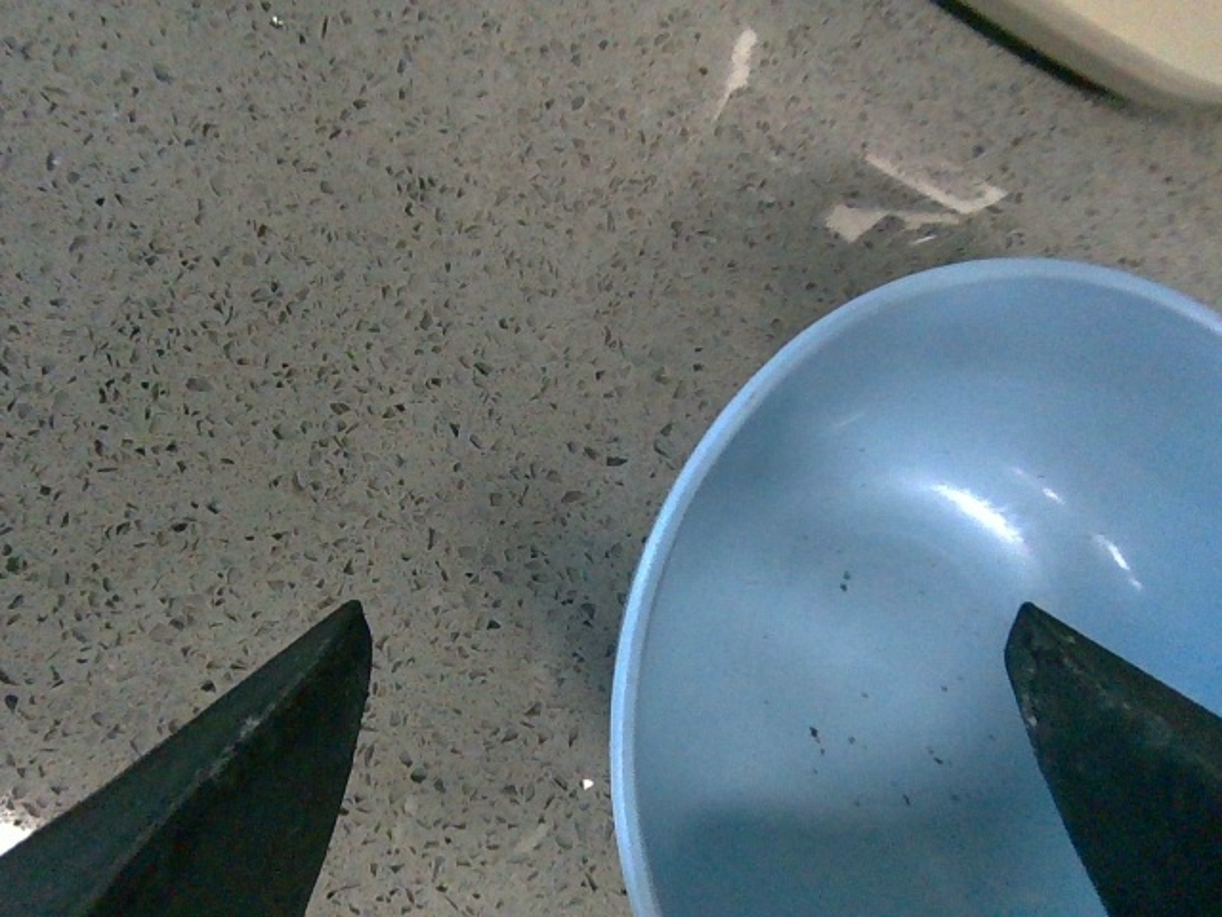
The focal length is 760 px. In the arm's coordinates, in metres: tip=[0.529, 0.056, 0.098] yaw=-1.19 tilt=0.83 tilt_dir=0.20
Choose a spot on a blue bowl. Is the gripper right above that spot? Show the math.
Blue bowl: at (990, 438)
Spot straight below the gripper: (596, 650)
Error right in the picture: about 0.076 m
Error up in the picture: about 0.043 m
Picture right, in the arm's axes = (cos(yaw), sin(yaw)) = (cos(-1.19), sin(-1.19)) = (0.372, -0.928)
Picture up, in the arm's axes = (-sin(yaw), cos(yaw)) = (0.928, 0.372)
Move = error right * picture right + error up * picture up = 0.076 * (0.372, -0.928) + 0.043 * (0.928, 0.372) = (0.068, -0.055) m
Target = tip + move = (0.529, 0.056) + (0.068, -0.055) = (0.597, 0.001) m
Distance to move = sqrt(0.068^2 + (-0.055)^2) = 0.087 m
Lined up (within 0.02 m)? 0.087 >= 0.02, so no
